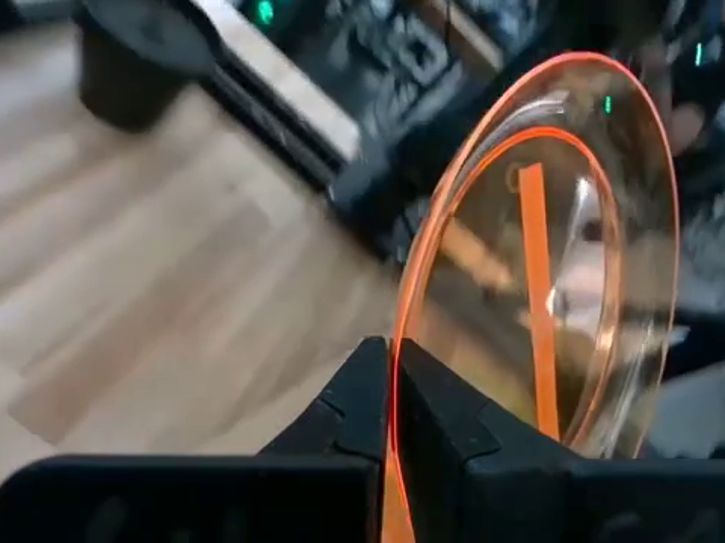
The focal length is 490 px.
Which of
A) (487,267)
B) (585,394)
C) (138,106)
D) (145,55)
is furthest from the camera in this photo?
(138,106)

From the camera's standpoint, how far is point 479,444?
0.061 m

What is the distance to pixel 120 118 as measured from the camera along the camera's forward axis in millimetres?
438

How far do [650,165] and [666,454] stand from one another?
2.376 ft

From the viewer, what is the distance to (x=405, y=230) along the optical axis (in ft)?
1.874

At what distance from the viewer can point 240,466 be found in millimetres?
34

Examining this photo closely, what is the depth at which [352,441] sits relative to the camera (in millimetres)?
61

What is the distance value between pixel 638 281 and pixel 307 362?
30.3 cm

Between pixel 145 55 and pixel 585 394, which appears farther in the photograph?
pixel 145 55

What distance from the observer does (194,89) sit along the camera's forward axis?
1.751 feet

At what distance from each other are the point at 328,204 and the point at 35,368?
0.349 m

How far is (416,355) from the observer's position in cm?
9.3

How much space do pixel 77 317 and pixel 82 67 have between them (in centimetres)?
22.4

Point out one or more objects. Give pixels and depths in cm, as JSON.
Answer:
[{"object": "plate", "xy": [544, 272], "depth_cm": 16.4}]

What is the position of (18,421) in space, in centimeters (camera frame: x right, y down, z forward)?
(-20.6, 9.0, 28.4)

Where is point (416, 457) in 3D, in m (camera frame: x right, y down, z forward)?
(0.009, 0.030, 0.079)

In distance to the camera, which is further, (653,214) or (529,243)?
(653,214)

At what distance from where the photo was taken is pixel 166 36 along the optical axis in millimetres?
403
